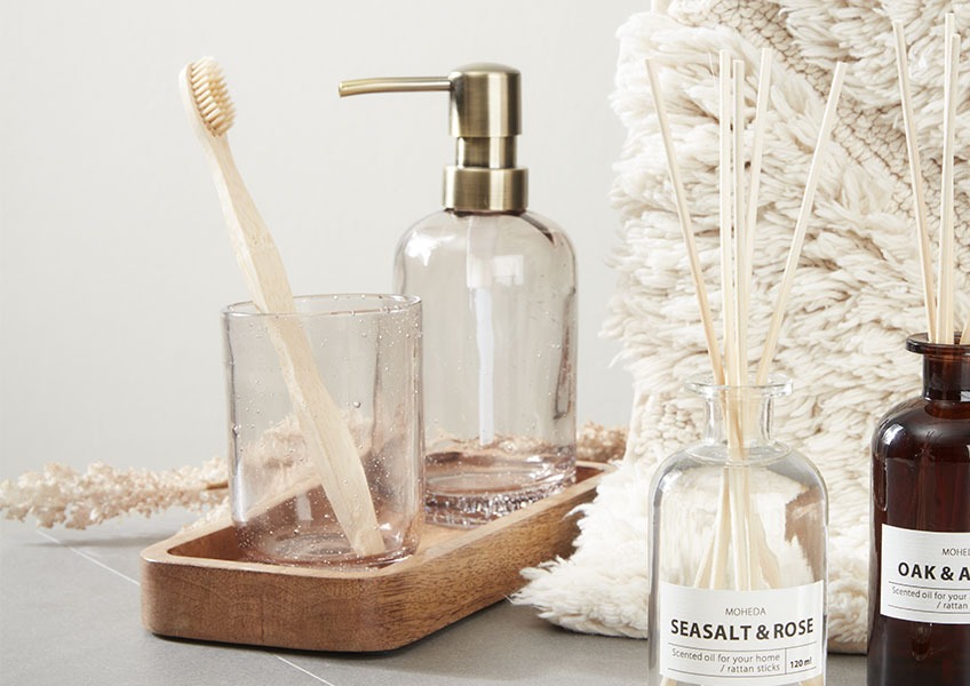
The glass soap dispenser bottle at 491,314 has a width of 6.0 centimetres.
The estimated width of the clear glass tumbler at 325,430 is 6.9 centimetres.
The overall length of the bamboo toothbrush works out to 18.7 centimetres.
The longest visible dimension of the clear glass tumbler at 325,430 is 9.7 centimetres.
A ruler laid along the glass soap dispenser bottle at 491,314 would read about 18.3 centimetres.
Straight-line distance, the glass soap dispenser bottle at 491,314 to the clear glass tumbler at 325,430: 12.7 centimetres.
